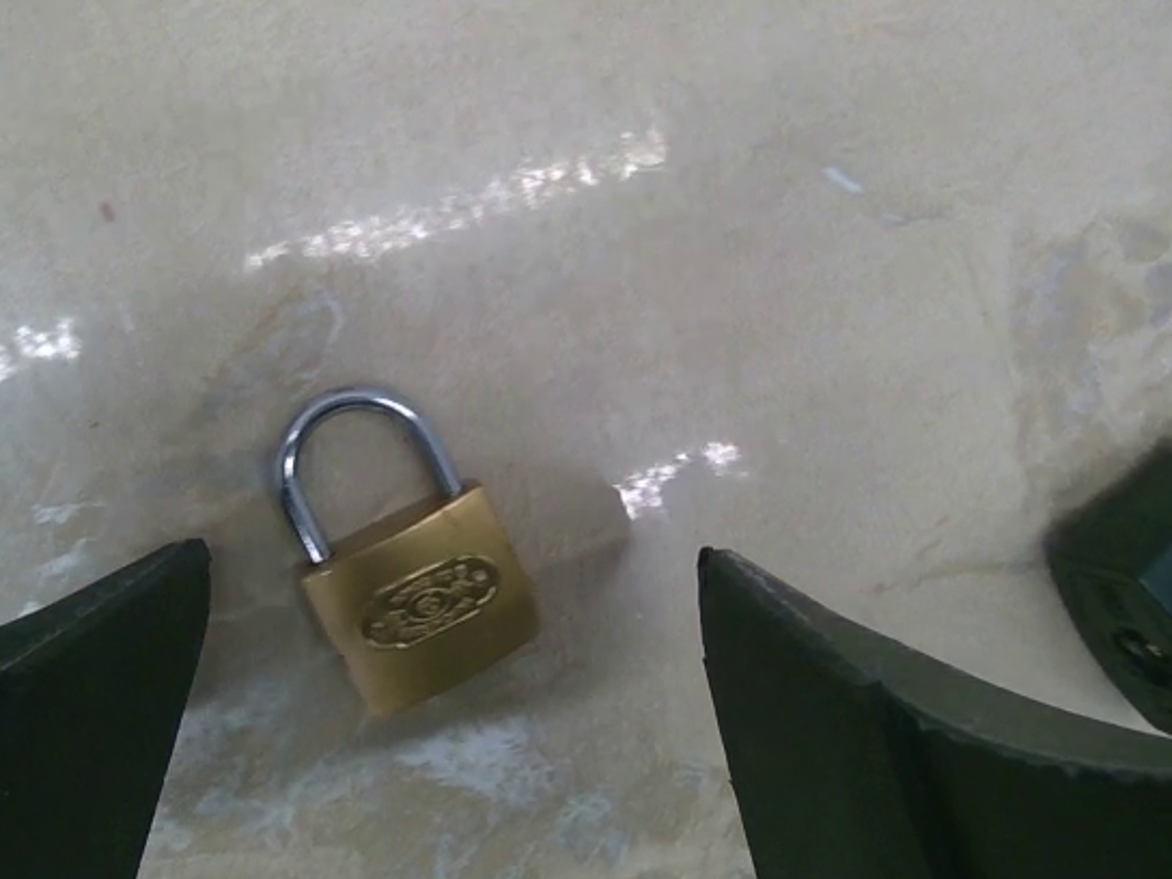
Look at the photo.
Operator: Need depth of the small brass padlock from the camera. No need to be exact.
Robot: Approximately 15 centimeters.
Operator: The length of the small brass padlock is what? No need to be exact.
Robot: 6 centimeters end to end.
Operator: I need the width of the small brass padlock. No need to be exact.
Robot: About 4 centimeters across.
